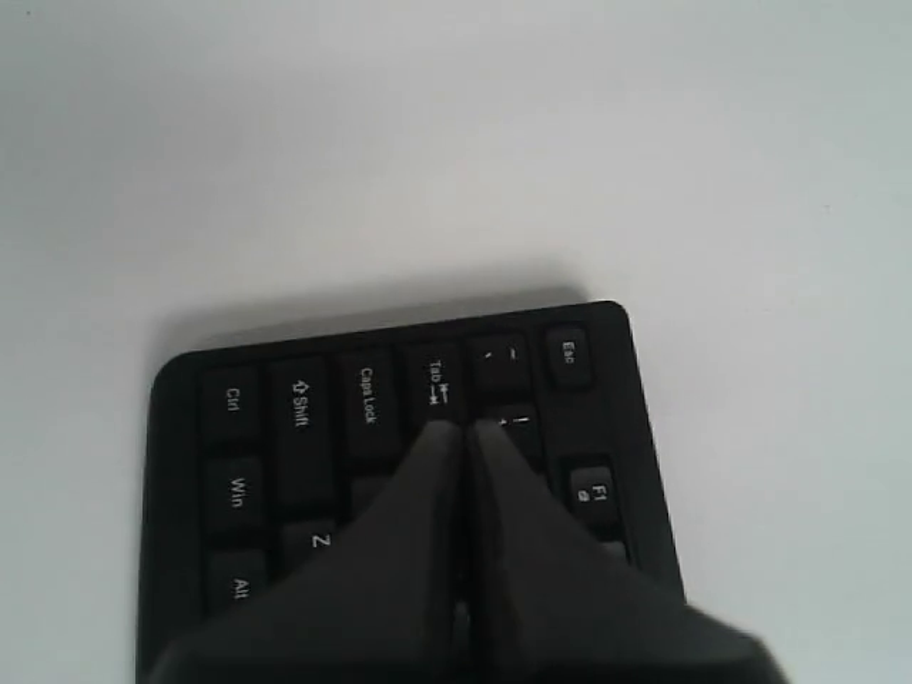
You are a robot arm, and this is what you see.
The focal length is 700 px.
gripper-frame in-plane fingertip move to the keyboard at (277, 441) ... 5 centimeters to the left / 3 centimeters down
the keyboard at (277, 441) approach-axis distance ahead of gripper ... 7 centimeters
